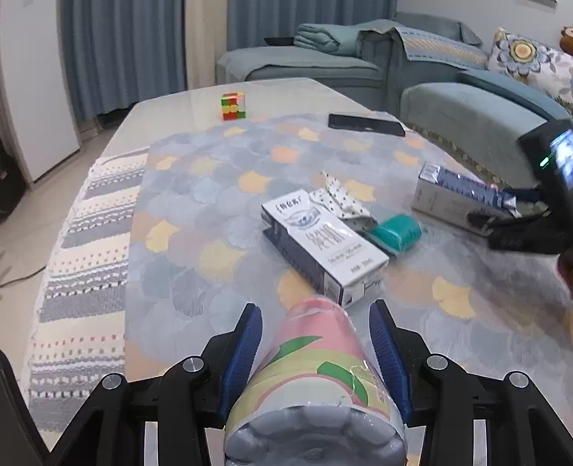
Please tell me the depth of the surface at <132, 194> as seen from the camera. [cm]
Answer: 39.6
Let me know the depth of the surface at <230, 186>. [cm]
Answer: 39.0
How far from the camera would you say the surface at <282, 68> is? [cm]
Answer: 108.7
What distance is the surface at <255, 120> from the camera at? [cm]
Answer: 58.6
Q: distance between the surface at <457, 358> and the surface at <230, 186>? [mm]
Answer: 343
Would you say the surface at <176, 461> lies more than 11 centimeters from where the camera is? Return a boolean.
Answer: False
